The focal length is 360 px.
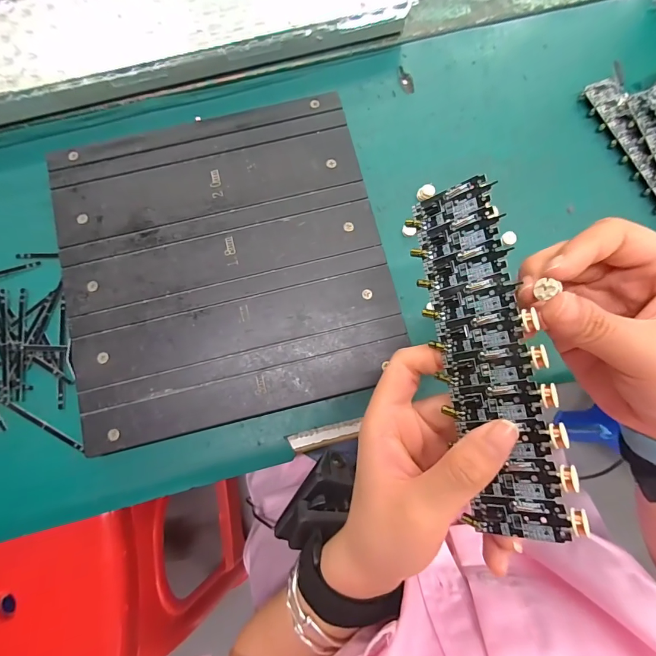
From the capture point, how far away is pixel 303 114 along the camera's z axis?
0.930ft

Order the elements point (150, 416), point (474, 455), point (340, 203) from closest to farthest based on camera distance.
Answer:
point (474, 455) < point (150, 416) < point (340, 203)

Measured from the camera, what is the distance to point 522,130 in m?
0.296

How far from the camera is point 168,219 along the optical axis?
26.6 cm

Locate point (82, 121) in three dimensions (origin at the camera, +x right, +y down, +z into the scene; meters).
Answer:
(-0.199, -0.167, 0.292)

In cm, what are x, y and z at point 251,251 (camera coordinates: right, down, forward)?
(-5.6, -5.5, 26.2)

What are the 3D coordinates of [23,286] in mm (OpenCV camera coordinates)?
(-228, -31, 270)

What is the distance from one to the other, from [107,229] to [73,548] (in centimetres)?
45.5

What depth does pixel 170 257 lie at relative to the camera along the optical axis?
0.259 metres

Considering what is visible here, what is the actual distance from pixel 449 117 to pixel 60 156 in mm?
309

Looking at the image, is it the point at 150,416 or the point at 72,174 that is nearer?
the point at 150,416

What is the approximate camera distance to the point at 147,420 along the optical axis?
24.1 centimetres

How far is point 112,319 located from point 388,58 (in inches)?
12.09

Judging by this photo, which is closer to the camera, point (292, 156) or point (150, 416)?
point (150, 416)

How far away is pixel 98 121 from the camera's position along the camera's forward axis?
292 millimetres

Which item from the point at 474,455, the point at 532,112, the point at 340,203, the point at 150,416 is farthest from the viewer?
the point at 532,112

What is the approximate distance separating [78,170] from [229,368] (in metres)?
0.191

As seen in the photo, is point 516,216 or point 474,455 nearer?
point 474,455

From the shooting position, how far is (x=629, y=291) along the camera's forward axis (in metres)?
0.169

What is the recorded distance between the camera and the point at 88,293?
25.6 cm

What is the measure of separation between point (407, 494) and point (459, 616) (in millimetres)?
107

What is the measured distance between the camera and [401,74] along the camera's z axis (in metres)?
0.305

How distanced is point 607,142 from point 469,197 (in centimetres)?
22.0
